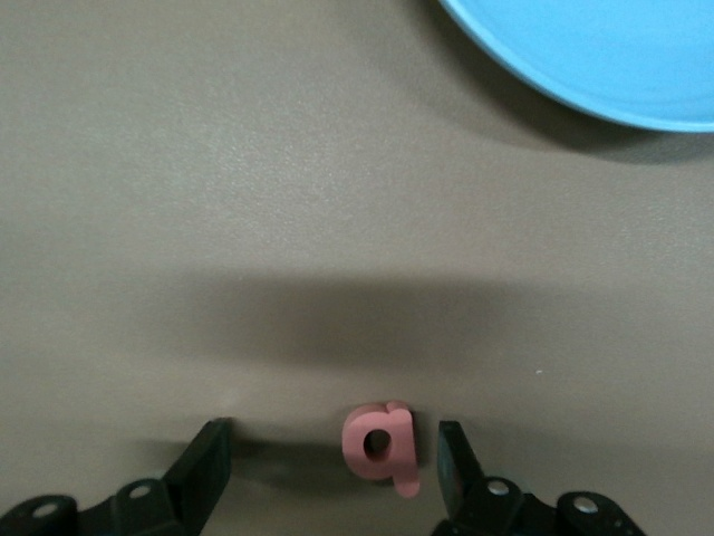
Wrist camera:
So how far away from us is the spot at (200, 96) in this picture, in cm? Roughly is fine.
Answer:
15 centimetres
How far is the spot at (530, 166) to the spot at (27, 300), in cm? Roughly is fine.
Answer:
18 centimetres
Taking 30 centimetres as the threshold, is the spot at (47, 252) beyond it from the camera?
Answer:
no
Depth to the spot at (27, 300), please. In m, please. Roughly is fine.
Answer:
0.15 metres
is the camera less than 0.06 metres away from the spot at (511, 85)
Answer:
no
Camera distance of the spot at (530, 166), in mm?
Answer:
156 millimetres
